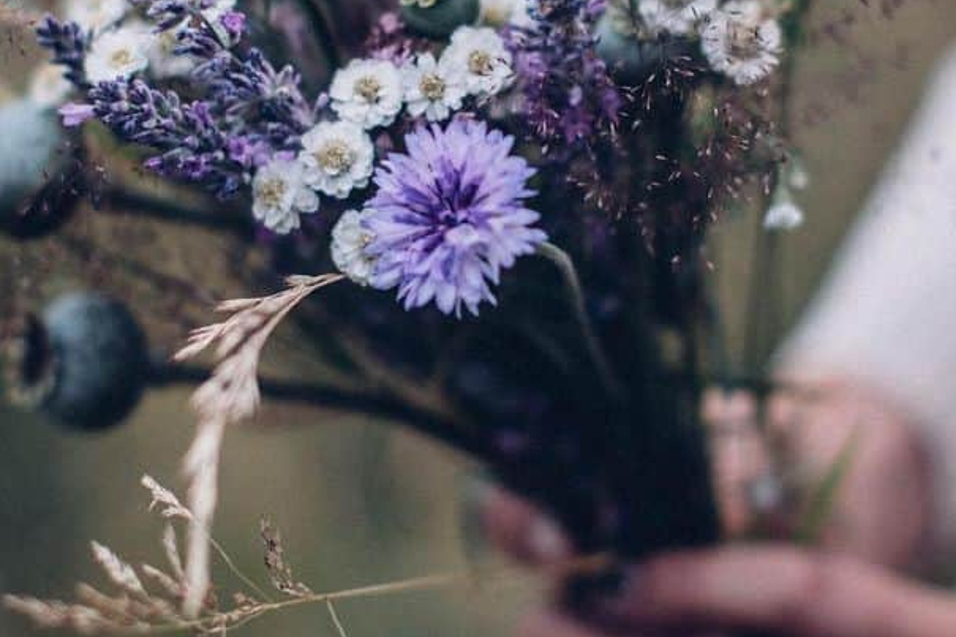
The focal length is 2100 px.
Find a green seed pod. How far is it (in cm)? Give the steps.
Position in the image: (81, 361)
Endpoints: (43, 413), (124, 302)
Apparent span = √((124 - 43)² + (413 - 302)²) = 137 px
True span ≈ 3.0 cm
Distance from the camera = focal length · true span / apparent span = 2100 · 3.0 / 137 = 46.0 cm
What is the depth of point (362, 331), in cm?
47.7
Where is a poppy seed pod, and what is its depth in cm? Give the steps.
Position in the image: (26, 169)
Endpoints: (19, 98), (30, 236)
Apparent span = √((30 - 19)² + (236 - 98)²) = 138 px
True span ≈ 2.8 cm
Distance from the camera = focal length · true span / apparent span = 2100 · 2.8 / 138 = 42.6 cm
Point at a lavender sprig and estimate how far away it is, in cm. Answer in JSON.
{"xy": [563, 41], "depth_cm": 37.8}
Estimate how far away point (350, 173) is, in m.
0.375
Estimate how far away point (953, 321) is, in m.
0.660
